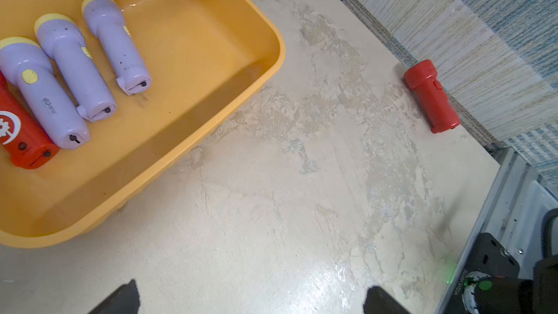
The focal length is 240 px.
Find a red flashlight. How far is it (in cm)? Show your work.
Pixel: (420, 77)
Opposite edges: (415, 65), (449, 129)
Apparent span = sqrt((449 - 415)^2 + (129 - 65)^2) = 72 px
Physical span: about 11.7 cm
Depth = focal length * physical span / apparent span = 240 * 11.7 / 72 = 39.0 cm
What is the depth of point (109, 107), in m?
0.266
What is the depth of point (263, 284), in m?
0.275
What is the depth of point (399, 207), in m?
0.354
